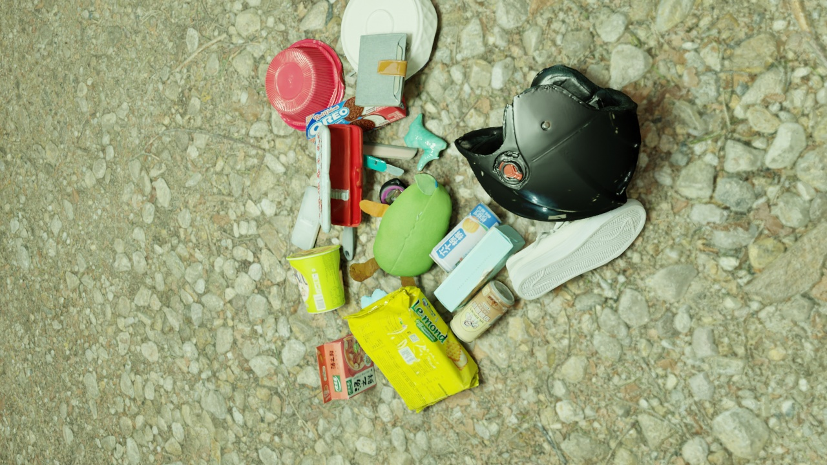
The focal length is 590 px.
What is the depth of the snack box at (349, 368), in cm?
117.6
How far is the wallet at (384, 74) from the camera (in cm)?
108.4
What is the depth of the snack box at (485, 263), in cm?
105.8
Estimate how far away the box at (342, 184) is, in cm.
112.4
